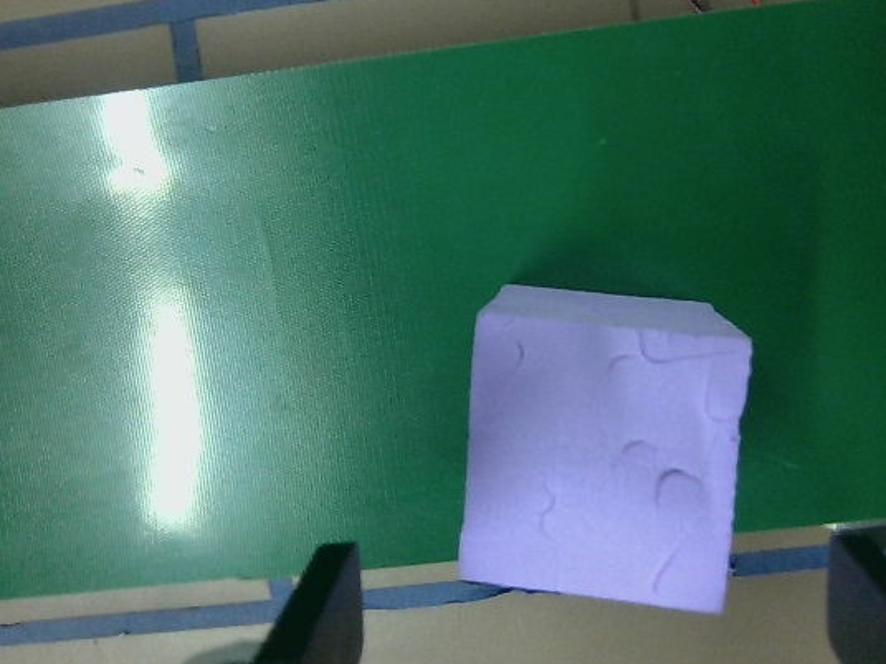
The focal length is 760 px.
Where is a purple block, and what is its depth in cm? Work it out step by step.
Location: (607, 398)
Endpoints: (586, 595), (618, 296)
Size in the image = √((618 − 586)² + (595 − 296)²) = 301 px
True size ≈ 7.4 cm
Depth = focal length × true size ÷ size in the image = 760 × 7.4 ÷ 301 = 18.7 cm
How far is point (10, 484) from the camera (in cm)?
22.8
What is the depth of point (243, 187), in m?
0.215
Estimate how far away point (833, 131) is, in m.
0.210
